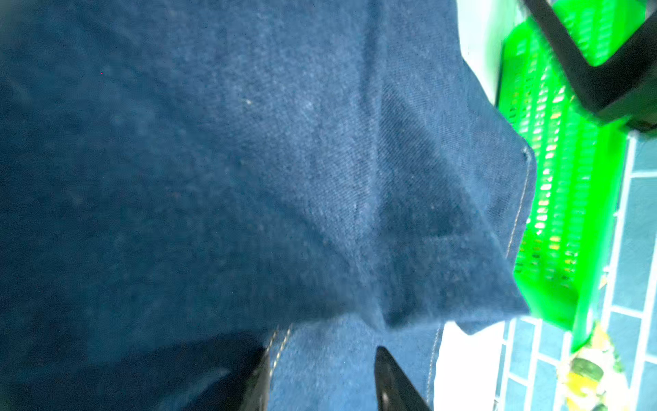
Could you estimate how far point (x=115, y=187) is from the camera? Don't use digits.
Six centimetres

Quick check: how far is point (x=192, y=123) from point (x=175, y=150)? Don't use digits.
One centimetre

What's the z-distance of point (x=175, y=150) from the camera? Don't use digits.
Seven centimetres

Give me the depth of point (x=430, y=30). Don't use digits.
Twelve centimetres

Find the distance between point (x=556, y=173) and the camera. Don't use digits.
Twenty-three centimetres

